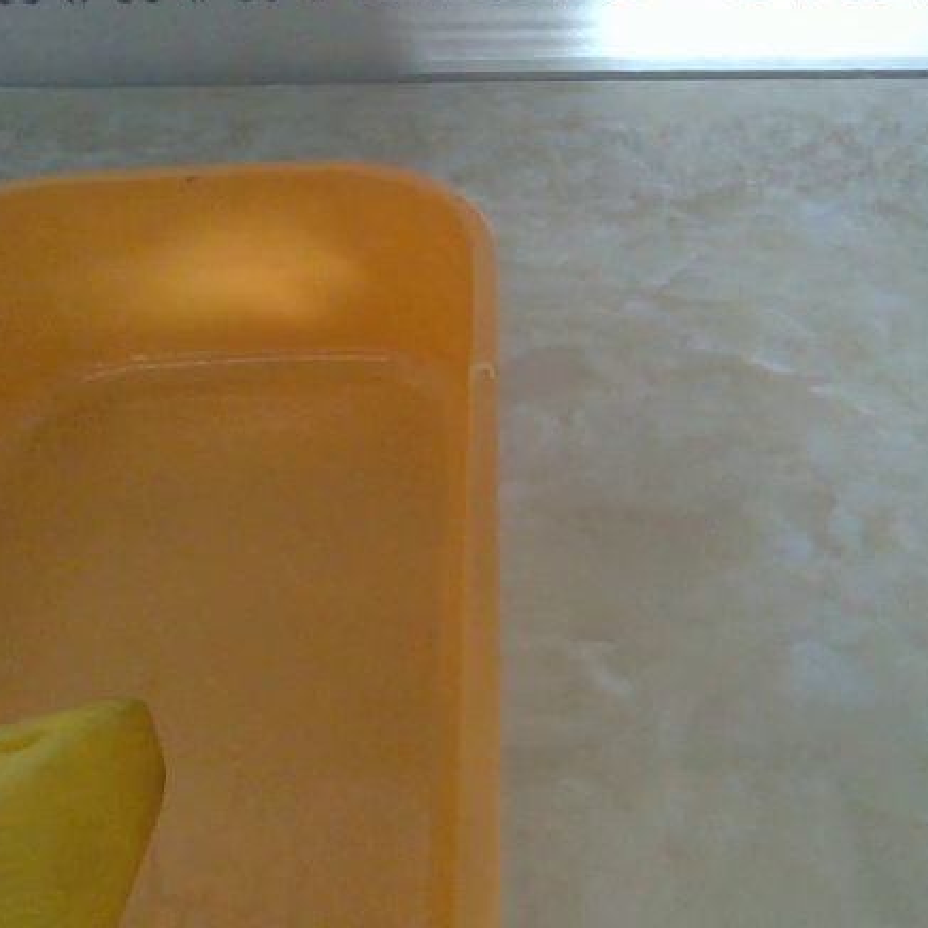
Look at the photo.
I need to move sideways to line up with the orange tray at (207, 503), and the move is 9.7 cm to the left.
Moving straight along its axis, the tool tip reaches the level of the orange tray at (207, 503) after 12.5 cm.
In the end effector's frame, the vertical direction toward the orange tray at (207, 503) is down.
